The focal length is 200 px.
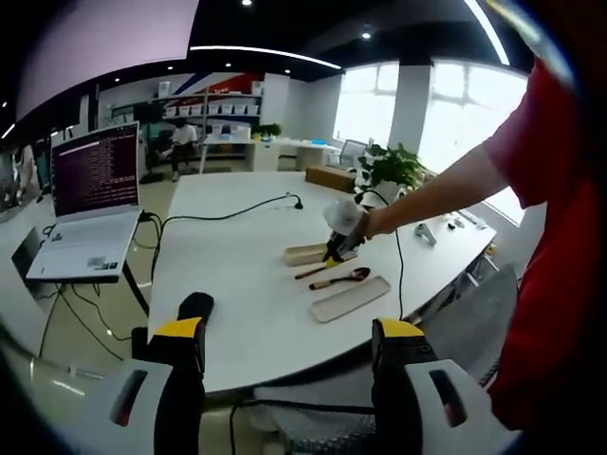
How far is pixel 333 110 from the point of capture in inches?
167.52

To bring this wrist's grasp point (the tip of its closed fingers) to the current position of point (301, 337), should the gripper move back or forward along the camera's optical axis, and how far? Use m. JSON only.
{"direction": "forward", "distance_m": 0.217}

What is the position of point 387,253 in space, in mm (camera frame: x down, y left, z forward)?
(80, -297, 630)

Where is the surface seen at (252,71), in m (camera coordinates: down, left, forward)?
(-3.850, 1.132, 3.667)

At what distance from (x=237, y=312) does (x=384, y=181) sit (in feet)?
3.620

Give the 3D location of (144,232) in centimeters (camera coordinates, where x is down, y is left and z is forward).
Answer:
(3.1, 172.5, 175.6)

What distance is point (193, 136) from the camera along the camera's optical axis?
2938 mm

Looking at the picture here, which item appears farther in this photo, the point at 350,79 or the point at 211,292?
the point at 350,79

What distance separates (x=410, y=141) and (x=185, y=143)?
12.385ft

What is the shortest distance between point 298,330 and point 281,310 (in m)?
0.059

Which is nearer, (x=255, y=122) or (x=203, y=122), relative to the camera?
(x=203, y=122)

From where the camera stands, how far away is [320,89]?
4510mm

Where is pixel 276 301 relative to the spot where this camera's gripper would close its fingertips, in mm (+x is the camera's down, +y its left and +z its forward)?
(104, 47, 287)

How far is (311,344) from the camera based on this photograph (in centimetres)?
33.0

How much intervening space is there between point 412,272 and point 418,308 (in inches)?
5.91

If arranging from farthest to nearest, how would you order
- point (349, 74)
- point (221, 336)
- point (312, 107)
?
point (312, 107), point (349, 74), point (221, 336)

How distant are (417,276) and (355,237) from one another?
29.6cm

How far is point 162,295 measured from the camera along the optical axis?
359 millimetres

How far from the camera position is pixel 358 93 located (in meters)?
3.488

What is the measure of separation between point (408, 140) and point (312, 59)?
3005 millimetres

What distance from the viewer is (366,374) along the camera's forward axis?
278mm

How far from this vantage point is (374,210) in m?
0.419

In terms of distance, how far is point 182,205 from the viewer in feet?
2.402

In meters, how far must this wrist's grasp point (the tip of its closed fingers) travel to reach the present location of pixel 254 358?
0.250

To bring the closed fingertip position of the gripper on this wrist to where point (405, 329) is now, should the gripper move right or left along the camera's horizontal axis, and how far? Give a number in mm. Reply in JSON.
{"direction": "right", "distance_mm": 60}

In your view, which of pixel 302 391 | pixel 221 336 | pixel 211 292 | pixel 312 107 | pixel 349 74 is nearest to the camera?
pixel 302 391
